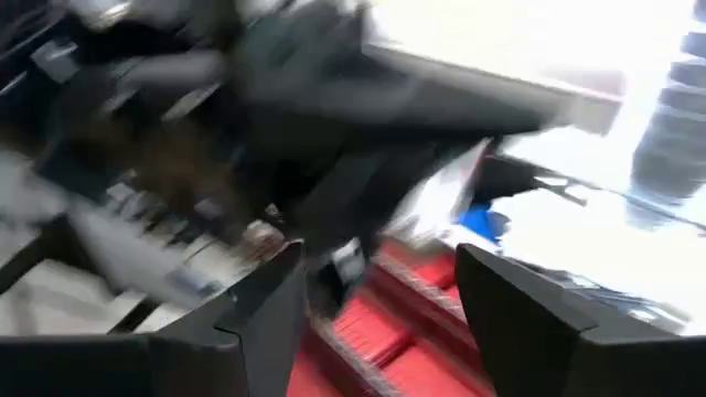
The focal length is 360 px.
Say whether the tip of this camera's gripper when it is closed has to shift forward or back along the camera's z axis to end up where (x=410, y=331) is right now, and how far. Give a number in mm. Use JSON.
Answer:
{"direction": "forward", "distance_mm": 1171}

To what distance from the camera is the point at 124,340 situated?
3.3 cm

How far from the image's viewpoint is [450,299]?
120.0 centimetres

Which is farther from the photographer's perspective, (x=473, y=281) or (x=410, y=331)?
(x=410, y=331)

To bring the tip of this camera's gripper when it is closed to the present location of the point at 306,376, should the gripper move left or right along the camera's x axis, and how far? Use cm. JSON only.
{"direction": "left", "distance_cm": 17.4}

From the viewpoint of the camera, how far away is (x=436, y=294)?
122.2 centimetres

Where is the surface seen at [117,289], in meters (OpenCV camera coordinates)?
(-0.564, 0.221, 0.857)

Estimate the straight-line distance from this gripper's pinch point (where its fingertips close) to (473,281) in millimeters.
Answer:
27

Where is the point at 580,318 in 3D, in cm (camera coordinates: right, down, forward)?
(4.0, 2.1, 6.2)

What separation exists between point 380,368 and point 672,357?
123.5cm

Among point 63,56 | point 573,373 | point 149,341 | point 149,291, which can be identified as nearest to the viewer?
point 149,341

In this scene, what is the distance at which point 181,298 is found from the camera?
1.07 meters

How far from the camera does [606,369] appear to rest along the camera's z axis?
0.169 feet

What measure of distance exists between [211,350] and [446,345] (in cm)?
129.7

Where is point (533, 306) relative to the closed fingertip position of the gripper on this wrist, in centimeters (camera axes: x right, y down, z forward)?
(2.4, 0.2, -4.1)

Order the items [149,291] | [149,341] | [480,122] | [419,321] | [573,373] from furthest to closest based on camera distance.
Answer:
[419,321]
[149,291]
[480,122]
[573,373]
[149,341]

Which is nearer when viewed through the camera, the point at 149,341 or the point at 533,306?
the point at 149,341

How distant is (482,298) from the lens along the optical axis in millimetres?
87

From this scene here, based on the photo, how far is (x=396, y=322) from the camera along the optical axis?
1320mm

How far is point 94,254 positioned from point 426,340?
104.8 centimetres

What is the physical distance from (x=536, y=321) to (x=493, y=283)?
16mm

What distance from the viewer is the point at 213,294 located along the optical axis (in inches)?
51.16

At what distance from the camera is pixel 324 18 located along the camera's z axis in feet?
0.40

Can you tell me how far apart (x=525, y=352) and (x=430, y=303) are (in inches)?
48.26

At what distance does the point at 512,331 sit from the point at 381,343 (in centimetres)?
124.7

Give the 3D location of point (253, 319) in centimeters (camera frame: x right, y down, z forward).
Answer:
(-1.7, 2.1, 6.2)
